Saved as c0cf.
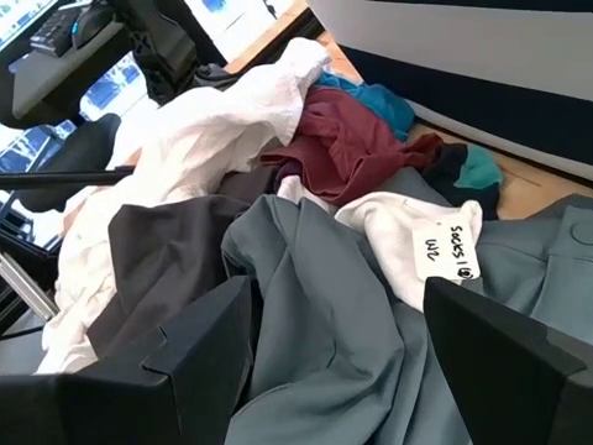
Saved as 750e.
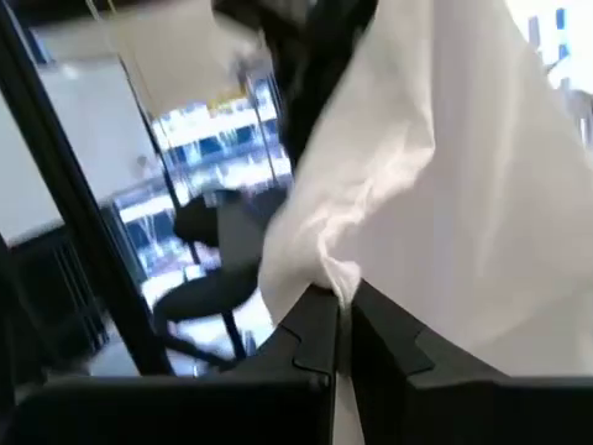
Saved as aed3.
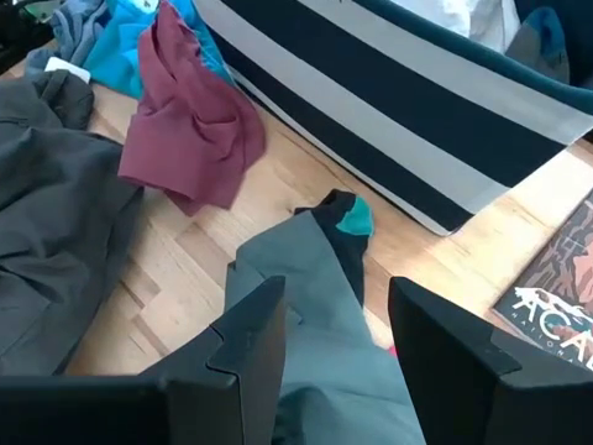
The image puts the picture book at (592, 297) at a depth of 379 mm.
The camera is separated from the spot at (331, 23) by 251 mm.
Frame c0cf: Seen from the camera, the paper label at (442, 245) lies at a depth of 239 mm.
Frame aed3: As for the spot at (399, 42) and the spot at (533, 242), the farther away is the spot at (533, 242).
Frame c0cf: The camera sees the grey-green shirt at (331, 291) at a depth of 233 mm.
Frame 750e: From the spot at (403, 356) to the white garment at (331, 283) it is 34 mm.
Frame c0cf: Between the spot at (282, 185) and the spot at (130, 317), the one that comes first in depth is the spot at (130, 317).
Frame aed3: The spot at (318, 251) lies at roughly 398 mm from the camera.
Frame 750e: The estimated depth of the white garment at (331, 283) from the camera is 95 mm.
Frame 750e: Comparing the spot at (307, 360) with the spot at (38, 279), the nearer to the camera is the spot at (307, 360).
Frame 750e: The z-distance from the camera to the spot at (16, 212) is 2404 mm.
